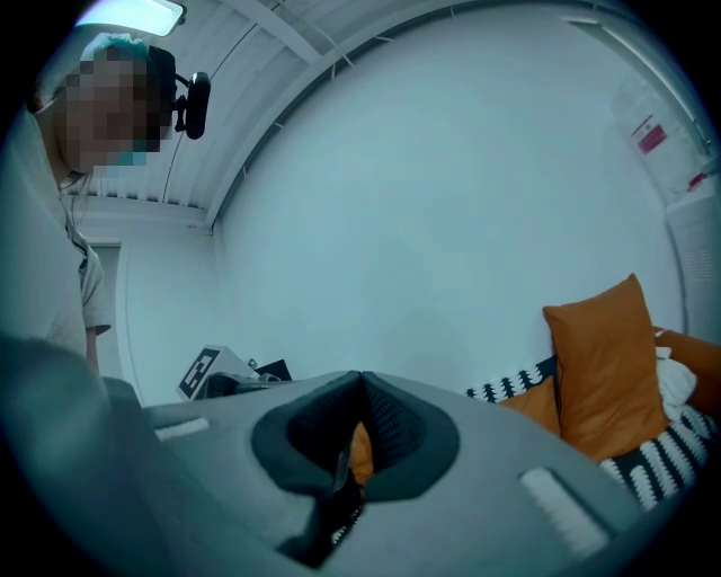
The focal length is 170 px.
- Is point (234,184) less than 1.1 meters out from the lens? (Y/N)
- N
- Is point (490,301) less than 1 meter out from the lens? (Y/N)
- Y
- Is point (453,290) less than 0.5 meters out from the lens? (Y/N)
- N
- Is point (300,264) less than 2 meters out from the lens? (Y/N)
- Y
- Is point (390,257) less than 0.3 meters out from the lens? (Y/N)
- N
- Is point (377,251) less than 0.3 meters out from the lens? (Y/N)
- N
